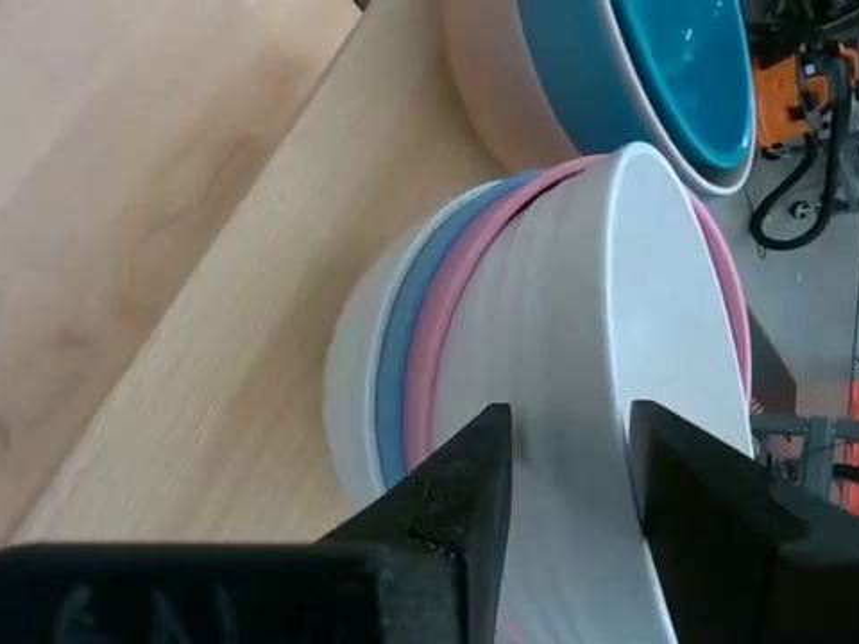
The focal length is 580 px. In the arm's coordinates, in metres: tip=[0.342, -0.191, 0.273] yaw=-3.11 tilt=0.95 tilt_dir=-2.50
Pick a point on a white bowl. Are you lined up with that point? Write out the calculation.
White bowl: at (582, 337)
Where the gripper would land, going straight down: (566, 424)
Gap right in the picture: about -0.003 m
Gap up in the picture: about 0.016 m
Picture right, in the arm's axes = (cos(yaw), sin(yaw)) = (cos(-3.11), sin(-3.11)) = (-1.000, -0.032)
Picture up, in the arm's axes = (-sin(yaw), cos(yaw)) = (0.032, -1.000)
Move = gap right * picture right + gap up * picture up = -0.003 * (-1.000, -0.032) + 0.016 * (0.032, -1.000) = (0.004, -0.016) m
New position = tip + move = (0.342, -0.191) + (0.004, -0.016) = (0.346, -0.207) m
Distance to move = sqrt(0.004^2 + (-0.016)^2) = 0.016 m
Lined up (within 0.02 m)? 0.016 < 0.02, so yes
